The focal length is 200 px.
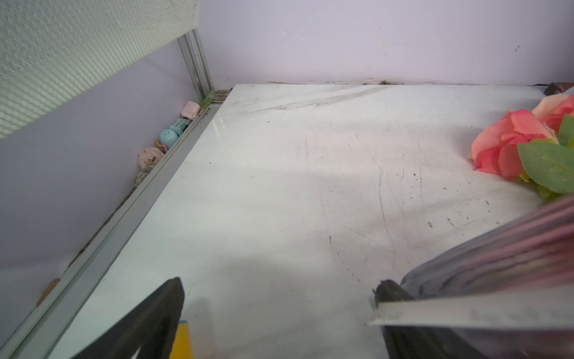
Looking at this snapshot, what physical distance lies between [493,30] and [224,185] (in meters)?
0.446

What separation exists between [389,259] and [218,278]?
0.149m

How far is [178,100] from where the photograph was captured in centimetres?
39.7

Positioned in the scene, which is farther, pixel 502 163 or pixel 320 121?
pixel 320 121

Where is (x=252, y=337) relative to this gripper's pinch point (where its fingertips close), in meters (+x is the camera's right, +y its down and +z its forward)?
(-0.022, 0.060, 0.052)

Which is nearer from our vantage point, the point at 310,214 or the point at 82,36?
the point at 82,36

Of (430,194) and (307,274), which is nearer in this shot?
(307,274)

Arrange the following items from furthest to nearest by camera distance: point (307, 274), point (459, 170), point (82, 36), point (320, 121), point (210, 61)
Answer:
1. point (210, 61)
2. point (320, 121)
3. point (459, 170)
4. point (307, 274)
5. point (82, 36)

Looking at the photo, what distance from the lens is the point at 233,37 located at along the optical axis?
1.263 feet

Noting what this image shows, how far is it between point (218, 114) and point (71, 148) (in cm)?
19.5

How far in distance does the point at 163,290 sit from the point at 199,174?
19.9cm

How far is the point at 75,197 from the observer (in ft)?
0.792

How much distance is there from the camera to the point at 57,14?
3.80 inches

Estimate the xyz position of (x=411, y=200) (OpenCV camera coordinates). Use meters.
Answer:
(0.136, 0.023, 0.211)

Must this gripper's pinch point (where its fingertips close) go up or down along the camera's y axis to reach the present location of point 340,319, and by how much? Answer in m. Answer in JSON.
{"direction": "down", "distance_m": 0.048}

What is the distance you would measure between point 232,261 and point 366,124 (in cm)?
25.5

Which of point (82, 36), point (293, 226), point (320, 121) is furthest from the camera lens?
point (320, 121)

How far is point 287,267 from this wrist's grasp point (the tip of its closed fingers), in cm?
8.6

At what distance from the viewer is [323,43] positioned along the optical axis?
36.1 cm

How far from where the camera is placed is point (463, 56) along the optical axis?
0.330m

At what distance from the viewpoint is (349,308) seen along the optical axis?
0.505 feet

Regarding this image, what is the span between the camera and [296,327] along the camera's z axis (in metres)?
0.149

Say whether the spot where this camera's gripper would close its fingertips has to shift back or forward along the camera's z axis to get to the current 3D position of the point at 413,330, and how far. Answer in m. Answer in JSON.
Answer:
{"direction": "back", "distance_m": 0.021}

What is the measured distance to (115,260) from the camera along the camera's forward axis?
0.643 feet

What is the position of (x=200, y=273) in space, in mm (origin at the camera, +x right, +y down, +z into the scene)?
(-73, 81, 180)

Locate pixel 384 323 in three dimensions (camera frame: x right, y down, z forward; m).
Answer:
(0.042, 0.056, 0.082)

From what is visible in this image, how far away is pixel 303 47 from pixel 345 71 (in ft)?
0.296
